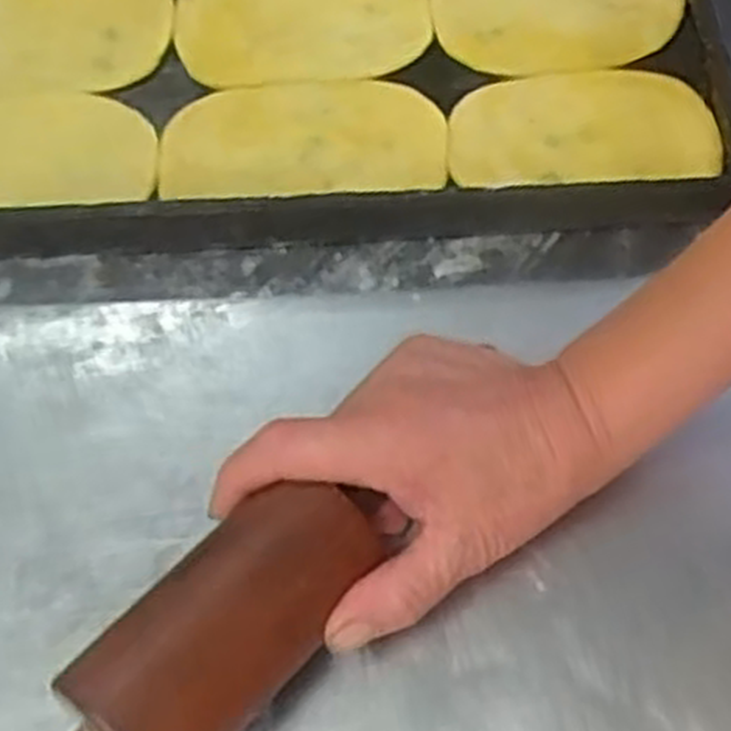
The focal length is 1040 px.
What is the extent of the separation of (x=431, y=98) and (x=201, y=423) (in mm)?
216

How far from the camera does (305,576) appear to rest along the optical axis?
0.39 m

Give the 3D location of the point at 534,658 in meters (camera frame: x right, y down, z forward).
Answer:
(0.069, 0.120, 0.426)

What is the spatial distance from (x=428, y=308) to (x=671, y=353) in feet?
0.47

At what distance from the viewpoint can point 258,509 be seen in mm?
406

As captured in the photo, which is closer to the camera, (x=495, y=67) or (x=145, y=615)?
(x=145, y=615)

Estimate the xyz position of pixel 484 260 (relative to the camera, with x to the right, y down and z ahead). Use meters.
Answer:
(0.060, -0.053, 0.518)

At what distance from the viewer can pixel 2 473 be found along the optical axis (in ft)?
1.55

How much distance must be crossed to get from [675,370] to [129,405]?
24.6 centimetres

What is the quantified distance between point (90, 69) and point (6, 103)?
4.8 cm

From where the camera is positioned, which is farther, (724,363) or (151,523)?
(151,523)

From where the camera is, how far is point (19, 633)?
17.38 inches

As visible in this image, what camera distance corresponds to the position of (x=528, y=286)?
515 millimetres

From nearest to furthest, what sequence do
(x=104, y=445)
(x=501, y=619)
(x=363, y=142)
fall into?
(x=501, y=619) < (x=104, y=445) < (x=363, y=142)

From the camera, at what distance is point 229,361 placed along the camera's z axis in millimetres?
499

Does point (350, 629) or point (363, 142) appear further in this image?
point (363, 142)

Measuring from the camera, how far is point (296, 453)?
0.40 metres

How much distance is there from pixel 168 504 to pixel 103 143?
199mm

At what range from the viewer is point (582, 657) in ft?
1.40

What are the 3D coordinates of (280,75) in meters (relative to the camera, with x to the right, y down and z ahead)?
(-0.045, -0.158, 0.569)

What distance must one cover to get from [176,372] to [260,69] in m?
0.18

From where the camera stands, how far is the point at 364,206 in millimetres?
492

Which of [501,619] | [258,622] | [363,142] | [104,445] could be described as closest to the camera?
[258,622]
